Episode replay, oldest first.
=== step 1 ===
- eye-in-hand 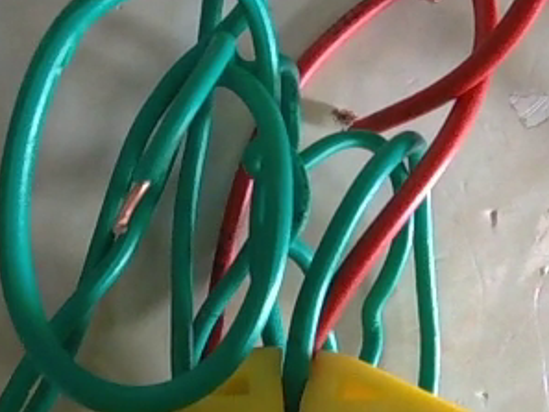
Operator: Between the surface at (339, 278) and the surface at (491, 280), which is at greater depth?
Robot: The surface at (491, 280), it's more distant.
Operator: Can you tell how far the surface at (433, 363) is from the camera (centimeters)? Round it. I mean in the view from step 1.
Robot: 12 centimeters from the camera.
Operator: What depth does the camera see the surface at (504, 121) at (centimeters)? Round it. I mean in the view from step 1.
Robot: 12 centimeters, roughly.
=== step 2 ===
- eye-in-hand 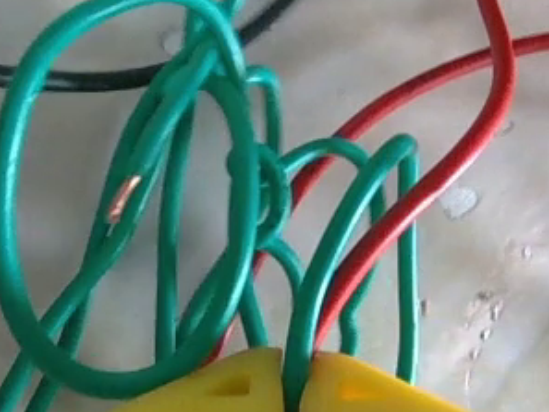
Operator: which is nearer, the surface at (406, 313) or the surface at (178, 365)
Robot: the surface at (178, 365)
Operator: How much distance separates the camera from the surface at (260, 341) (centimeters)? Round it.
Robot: The depth is 12 centimeters.
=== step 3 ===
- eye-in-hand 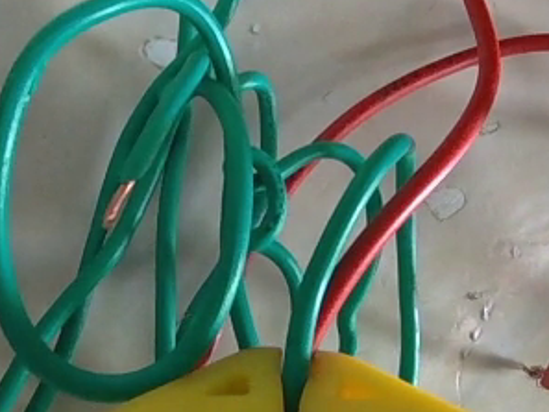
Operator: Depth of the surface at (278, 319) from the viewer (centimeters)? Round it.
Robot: The surface at (278, 319) sits about 12 centimeters away.
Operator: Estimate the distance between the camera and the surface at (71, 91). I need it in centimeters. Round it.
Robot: Roughly 12 centimeters from the viewpoint.
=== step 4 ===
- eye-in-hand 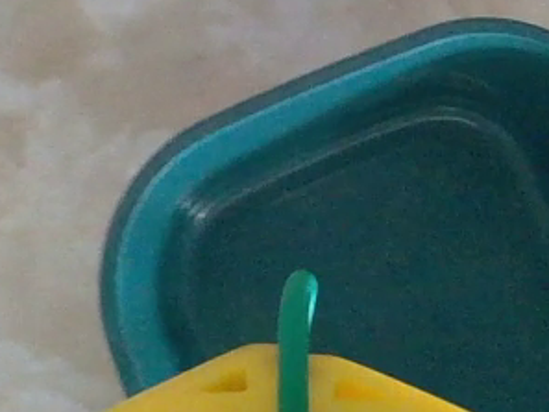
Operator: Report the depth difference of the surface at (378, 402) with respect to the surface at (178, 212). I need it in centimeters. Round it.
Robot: About -17 centimeters.
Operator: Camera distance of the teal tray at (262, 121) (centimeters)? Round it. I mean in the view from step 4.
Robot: About 22 centimeters.
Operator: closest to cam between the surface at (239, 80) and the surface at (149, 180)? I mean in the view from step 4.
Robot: The surface at (149, 180) sits closer.
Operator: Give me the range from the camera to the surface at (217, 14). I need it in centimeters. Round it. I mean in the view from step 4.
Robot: 27 centimeters.
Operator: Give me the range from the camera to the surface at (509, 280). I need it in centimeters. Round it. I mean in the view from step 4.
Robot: 26 centimeters, roughly.
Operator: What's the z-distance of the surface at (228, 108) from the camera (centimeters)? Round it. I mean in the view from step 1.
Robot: It's about 11 centimeters away.
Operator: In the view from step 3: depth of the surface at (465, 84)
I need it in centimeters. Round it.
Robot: It's roughly 13 centimeters from the lens.
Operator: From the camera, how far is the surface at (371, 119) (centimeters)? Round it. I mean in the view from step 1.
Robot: About 11 centimeters.
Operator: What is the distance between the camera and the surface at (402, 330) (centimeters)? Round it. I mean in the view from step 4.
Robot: The depth is 26 centimeters.
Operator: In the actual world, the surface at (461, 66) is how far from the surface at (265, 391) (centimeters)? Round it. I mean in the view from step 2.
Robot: roughly 7 centimeters
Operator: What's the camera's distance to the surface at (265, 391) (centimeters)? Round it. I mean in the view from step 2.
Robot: Around 8 centimeters.
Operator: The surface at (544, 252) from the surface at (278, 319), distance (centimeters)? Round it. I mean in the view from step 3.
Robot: Estimated: 5 centimeters.
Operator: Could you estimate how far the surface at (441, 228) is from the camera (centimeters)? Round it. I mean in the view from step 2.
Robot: Roughly 13 centimeters.
